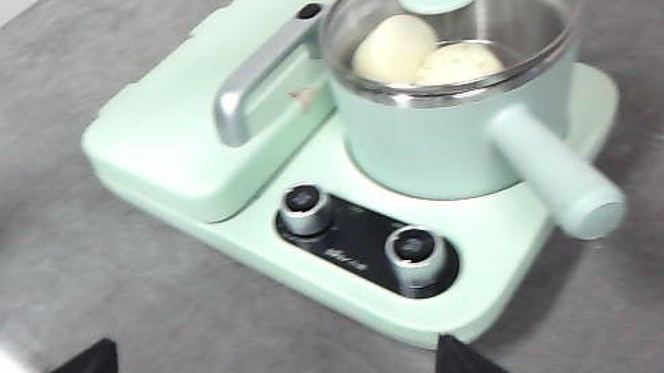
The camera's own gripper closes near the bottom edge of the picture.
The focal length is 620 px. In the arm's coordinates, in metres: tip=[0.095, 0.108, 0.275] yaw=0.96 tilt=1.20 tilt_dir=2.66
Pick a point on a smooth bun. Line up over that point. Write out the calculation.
Smooth bun: pixel (395, 47)
Spot straight below the gripper: below the image
Error right in the image ≈ 0.046 m
Error up in the image ≈ 0.315 m
Image right, in the arm's axes = (cos(yaw), sin(yaw)) = (cos(0.96), sin(0.96)) = (0.574, 0.819)
Image up, in the arm's axes = (-sin(yaw), cos(yaw)) = (-0.819, 0.574)
Move = error right · image right + error up · image up = 0.046 · (0.574, 0.819) + 0.315 · (-0.819, 0.574) = (-0.232, 0.218) m
New position = tip + move = (0.095, 0.108) + (-0.232, 0.218) = (-0.137, 0.326) m
Length of the move = √((-0.232)² + 0.218²) = 0.318 m
Already lined up (within 0.02 m)? 0.318 ≥ 0.02, so no
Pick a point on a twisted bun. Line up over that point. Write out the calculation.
Twisted bun: pixel (459, 61)
Spot straight below the gripper: below the image
Error right in the image ≈ 0.082 m
Error up in the image ≈ 0.284 m
Image right, in the arm's axes = (cos(yaw), sin(yaw)) = (cos(0.96), sin(0.96)) = (0.574, 0.819)
Image up, in the arm's axes = (-sin(yaw), cos(yaw)) = (-0.819, 0.574)
Move = error right · image right + error up · image up = 0.082 · (0.574, 0.819) + 0.284 · (-0.819, 0.574) = (-0.186, 0.230) m
New position = tip + move = (0.095, 0.108) + (-0.186, 0.230) = (-0.091, 0.338) m
Length of the move = √((-0.186)² + 0.230²) = 0.296 m
Already lined up (within 0.02 m)? 0.296 ≥ 0.02, so no
